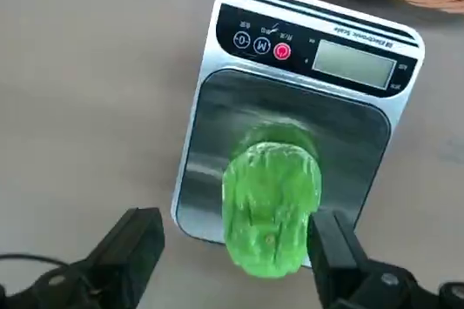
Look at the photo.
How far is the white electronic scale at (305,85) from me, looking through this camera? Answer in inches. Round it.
Close to 9 inches.

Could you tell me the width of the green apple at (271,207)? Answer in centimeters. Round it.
I'd put it at 6 centimeters.

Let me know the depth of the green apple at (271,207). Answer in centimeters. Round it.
The depth is 18 centimeters.

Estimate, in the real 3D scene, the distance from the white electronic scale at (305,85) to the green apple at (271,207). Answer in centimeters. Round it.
Best guess: 9 centimeters.

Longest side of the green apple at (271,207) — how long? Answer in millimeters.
It measures roughly 101 millimeters.

